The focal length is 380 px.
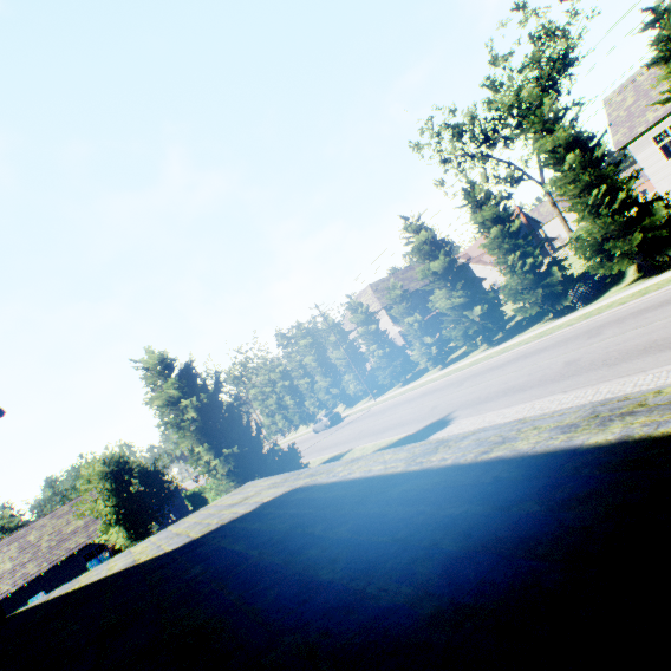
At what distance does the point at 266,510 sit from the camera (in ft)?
16.4

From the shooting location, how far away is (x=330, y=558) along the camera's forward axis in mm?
2240

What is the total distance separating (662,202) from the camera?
19.0m

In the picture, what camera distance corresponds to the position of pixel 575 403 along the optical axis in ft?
35.5

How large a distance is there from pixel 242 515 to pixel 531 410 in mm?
10350

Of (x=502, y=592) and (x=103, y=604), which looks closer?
(x=502, y=592)

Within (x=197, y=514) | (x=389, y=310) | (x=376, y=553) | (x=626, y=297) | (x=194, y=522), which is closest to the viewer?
(x=376, y=553)

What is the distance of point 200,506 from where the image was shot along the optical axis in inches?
1691

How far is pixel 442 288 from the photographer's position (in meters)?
29.8

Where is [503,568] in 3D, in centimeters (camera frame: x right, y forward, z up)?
(63, 137, -87)

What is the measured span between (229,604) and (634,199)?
25007mm

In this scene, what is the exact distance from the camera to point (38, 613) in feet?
14.6

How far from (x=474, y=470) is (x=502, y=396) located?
14.2 meters

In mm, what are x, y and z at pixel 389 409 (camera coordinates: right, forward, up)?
(4231, 29439, -5820)

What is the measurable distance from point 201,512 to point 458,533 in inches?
333

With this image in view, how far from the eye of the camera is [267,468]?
16.8 metres

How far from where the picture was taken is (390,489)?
10.9 feet

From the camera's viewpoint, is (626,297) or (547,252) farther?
(547,252)

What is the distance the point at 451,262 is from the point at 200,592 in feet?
99.7

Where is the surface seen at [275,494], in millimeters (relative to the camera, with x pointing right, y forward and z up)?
(-999, 6293, -2673)

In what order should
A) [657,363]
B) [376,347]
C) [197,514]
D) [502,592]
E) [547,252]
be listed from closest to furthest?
[502,592] < [197,514] < [657,363] < [376,347] < [547,252]

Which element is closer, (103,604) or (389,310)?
(103,604)

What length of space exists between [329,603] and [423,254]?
29.6m
